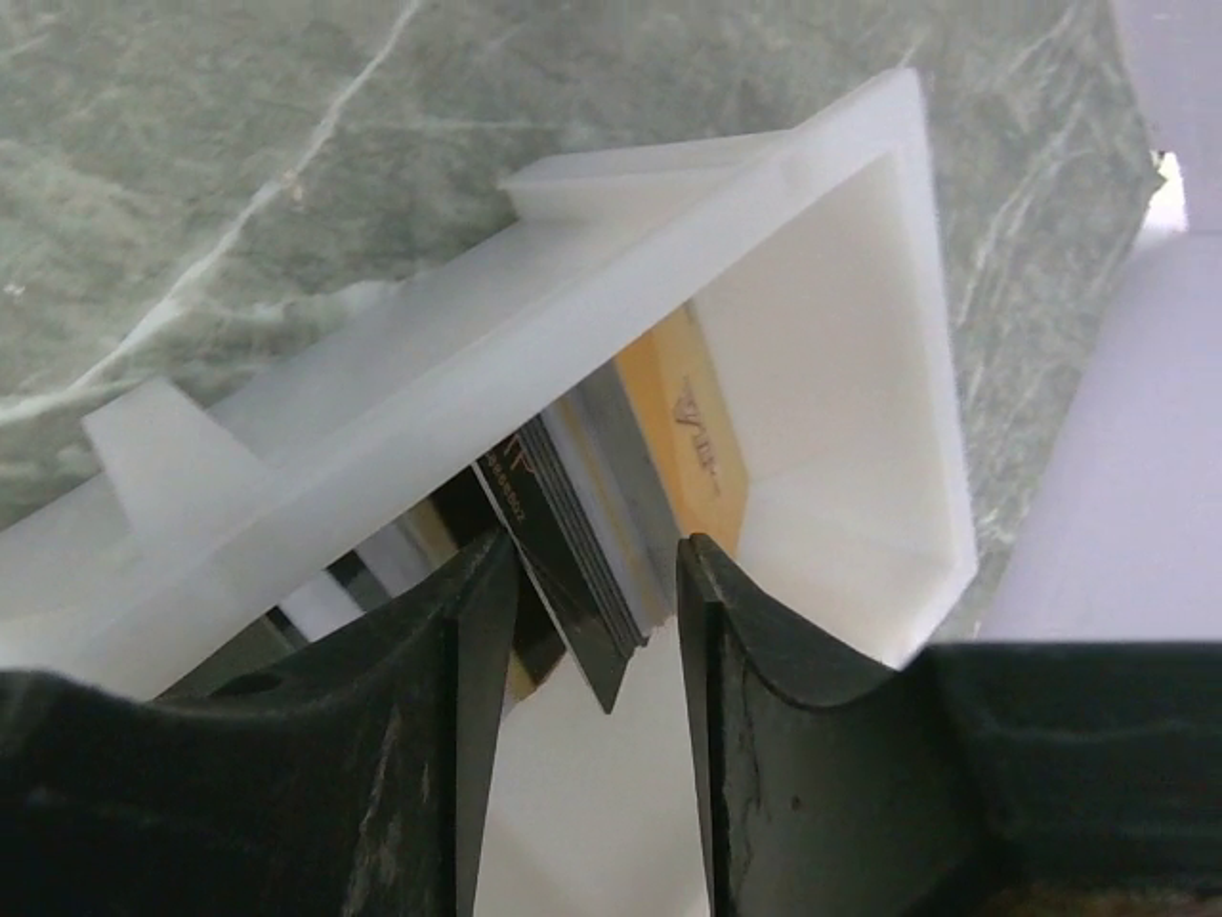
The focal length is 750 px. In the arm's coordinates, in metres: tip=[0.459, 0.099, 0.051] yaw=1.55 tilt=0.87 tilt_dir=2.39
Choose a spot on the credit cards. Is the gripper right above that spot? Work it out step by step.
Credit cards: pixel (611, 497)
Going straight down, the gripper lands at: (567, 517)
Offset right in the picture ~ 0.013 m
Offset up in the picture ~ 0.001 m
Picture right, in the arm's axes = (cos(yaw), sin(yaw)) = (cos(1.55), sin(1.55)) = (0.021, 1.000)
Picture up, in the arm's axes = (-sin(yaw), cos(yaw)) = (-1.000, 0.021)
Move = offset right * picture right + offset up * picture up = 0.013 * (0.021, 1.000) + 0.001 * (-1.000, 0.021) = (-0.001, 0.013) m
Goal = tip + move = (0.459, 0.099) + (-0.001, 0.013) = (0.458, 0.112) m
Length of the move = sqrt((-0.001)**2 + 0.013**2) = 0.013 m
Lined up (within 0.02 m)? 0.013 < 0.02, so yes
